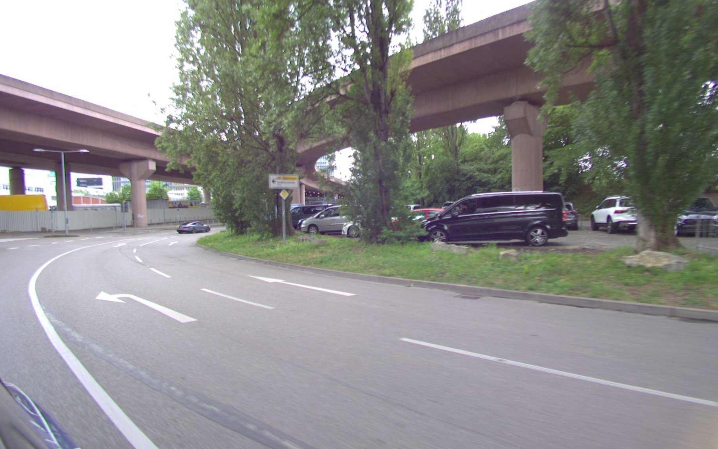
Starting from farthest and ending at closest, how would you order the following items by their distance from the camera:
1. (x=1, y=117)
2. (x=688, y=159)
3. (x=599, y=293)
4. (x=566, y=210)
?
(x=1, y=117), (x=566, y=210), (x=688, y=159), (x=599, y=293)

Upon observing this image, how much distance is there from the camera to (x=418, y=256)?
474 inches

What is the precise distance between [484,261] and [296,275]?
5.39 metres

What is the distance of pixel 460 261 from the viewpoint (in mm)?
11109

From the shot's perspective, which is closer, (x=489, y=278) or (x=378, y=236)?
(x=489, y=278)

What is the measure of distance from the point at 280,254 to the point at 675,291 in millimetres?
13018

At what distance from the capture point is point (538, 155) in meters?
26.9

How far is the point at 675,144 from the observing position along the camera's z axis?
8.71 m

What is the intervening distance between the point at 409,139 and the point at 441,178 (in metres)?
41.8

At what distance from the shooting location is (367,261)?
484 inches

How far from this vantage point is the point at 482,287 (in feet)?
27.7

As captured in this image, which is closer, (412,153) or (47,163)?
(412,153)

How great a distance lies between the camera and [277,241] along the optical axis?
836 inches

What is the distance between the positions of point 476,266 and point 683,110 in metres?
5.58

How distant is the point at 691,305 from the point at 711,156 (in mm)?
4927

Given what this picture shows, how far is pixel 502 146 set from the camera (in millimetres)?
47844

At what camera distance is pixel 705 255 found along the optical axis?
29.9 feet

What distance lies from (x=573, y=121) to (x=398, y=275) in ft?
21.0

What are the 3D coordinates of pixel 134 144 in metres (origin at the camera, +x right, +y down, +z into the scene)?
(-31.92, -11.00, 55.49)

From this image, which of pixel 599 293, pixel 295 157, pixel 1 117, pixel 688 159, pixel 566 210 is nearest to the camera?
pixel 599 293

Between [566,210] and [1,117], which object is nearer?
[566,210]

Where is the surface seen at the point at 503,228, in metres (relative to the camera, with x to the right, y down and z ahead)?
(5.09, 0.12, 13.98)

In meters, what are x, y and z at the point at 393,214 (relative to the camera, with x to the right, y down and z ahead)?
(1.24, -0.34, 14.29)
